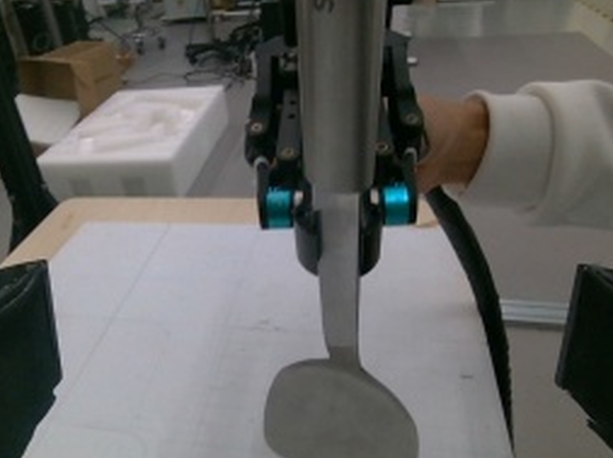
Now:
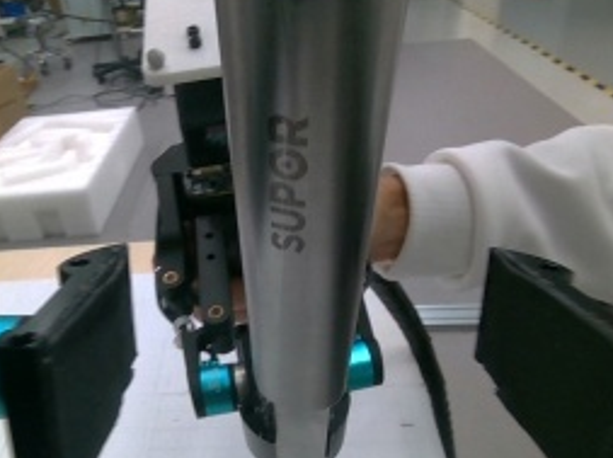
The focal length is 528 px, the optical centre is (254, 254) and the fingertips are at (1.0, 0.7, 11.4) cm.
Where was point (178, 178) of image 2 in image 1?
[275, 59]
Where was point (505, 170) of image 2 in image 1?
[592, 106]
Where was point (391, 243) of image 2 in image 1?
[466, 164]
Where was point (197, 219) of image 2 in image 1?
[285, 90]
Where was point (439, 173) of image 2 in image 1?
[525, 103]
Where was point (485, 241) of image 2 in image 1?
[563, 170]
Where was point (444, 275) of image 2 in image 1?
[516, 206]
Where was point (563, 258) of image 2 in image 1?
out of view
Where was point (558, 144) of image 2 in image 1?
out of view
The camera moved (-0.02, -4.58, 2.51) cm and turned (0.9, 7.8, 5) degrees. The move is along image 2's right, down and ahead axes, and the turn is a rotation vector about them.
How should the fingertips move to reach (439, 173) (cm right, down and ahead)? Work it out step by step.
In image 1: (525, 103)
Lens distortion: small
Without the rotation = (525, 103) rotated by (-0.9, -7.8, -5) degrees = (426, 101)
Shift in y = 101 - 173 = -72 px
Pixels from centre = 101 - 254 = -153 px
Depth = (focal length * move down - pixels from centre * move ahead) / shift = (528 * (-4.58) - (-153) * 2.51) / (-72) = (-2418.24 - (-384.03)) / (-72) = -2034.21 / (-72) = 28.3 cm
Right of the camera = (x - centre x) * depth / focal length = (439 - 254) * 28.3 / 528 = 9.9 cm
Down from the camera = (y - centre y) * depth / focal length = (173 - 254) * 28.3 / 528 = -4.3 cm
Offset = (right, down, depth) - fingertips = (9.9, -4.3, 28.3) - (1.0, 0.7, 11.4) = (8.9, -5.0, 16.9) cm
Would closing now pinch that exact spot? no
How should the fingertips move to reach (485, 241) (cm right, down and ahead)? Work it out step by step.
In image 1: (563, 170)
Lens distortion: small
Without the rotation = (563, 170) rotated by (-0.9, -7.8, -5) degrees = (465, 162)
Shift in y = 162 - 241 = -79 px
Pixels from centre = 162 - 254 = -92 px
Depth = (focal length * move down - pixels from centre * move ahead) / shift = (528 * (-4.58) - (-92) * 2.51) / (-79) = (-2418.24 - (-230.92)) / (-79) = -2187.32 / (-79) = 27.7 cm
Right of the camera = (x - centre x) * depth / focal length = (485 - 254) * 27.7 / 528 = 12.1 cm
Down from the camera = (y - centre y) * depth / focal length = (241 - 254) * 27.7 / 528 = -0.7 cm
Offset = (right, down, depth) - fingertips = (12.1, -0.7, 27.7) - (1.0, 0.7, 11.4) = (11.1, -1.4, 16.3) cm
Would closing now pinch that exact spot? no
